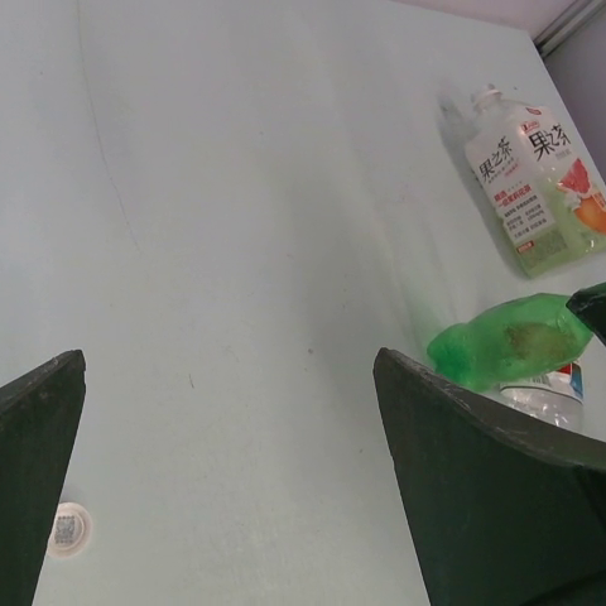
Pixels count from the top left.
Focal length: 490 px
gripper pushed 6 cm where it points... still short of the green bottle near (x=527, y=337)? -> Yep
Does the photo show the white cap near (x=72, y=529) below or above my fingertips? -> Below
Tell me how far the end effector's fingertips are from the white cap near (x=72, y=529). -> Around 21.1 cm
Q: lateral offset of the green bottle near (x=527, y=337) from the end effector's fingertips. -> 21.0 cm to the right
